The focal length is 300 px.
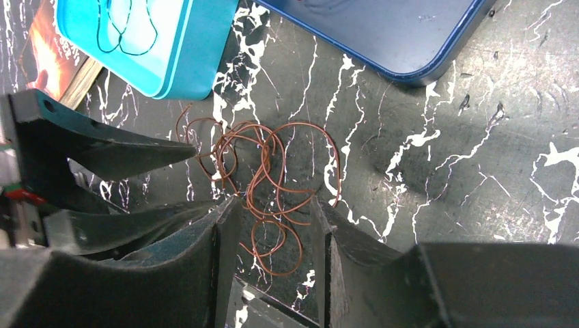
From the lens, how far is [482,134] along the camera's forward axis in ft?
0.651

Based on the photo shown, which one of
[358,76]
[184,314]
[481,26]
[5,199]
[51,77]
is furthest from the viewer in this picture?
[51,77]

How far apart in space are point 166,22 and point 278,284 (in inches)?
11.92

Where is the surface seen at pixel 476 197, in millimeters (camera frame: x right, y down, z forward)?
(131, 21, 206)

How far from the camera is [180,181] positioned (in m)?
0.352

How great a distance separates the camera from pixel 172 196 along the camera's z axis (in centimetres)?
36.4

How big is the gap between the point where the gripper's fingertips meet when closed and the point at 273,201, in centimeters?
14.3

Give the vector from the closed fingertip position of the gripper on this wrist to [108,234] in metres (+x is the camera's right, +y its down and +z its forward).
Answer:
(-0.091, 0.019, 0.011)

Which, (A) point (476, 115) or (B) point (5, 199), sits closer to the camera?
(B) point (5, 199)

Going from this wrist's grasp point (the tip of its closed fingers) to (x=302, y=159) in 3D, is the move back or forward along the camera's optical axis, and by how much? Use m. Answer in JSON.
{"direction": "forward", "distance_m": 0.118}

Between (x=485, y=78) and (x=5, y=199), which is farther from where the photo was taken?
(x=485, y=78)

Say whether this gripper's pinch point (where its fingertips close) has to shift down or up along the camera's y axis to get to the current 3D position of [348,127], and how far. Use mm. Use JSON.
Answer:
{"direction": "up", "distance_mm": 50}

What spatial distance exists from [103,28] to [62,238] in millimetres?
321

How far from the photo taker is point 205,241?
86 millimetres

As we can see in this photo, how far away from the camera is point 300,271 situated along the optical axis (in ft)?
0.951

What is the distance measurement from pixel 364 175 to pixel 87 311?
0.222 m

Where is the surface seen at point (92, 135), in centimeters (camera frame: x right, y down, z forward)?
(-12.4, -2.0, 18.5)

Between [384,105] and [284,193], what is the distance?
4.75 inches

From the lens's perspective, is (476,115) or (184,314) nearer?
(184,314)

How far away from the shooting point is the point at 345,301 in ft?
0.212

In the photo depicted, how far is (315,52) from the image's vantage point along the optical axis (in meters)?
0.245

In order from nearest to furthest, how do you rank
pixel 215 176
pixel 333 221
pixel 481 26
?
pixel 333 221, pixel 481 26, pixel 215 176

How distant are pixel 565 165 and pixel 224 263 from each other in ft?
0.688

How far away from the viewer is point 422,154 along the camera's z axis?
0.719 feet

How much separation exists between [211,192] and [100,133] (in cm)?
15.2

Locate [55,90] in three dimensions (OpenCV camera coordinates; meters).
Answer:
(-0.342, -0.112, 0.427)

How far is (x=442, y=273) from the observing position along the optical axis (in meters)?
0.032
